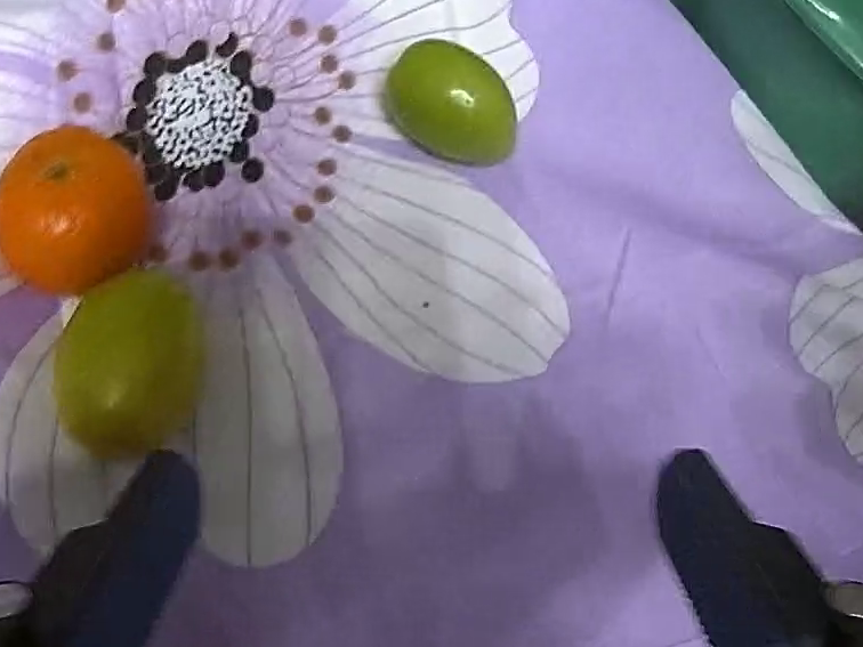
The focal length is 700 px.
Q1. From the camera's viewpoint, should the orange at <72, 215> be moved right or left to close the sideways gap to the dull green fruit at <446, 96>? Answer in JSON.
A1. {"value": "right"}

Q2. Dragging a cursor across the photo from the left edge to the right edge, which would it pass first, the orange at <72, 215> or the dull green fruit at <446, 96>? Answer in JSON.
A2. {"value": "the orange"}

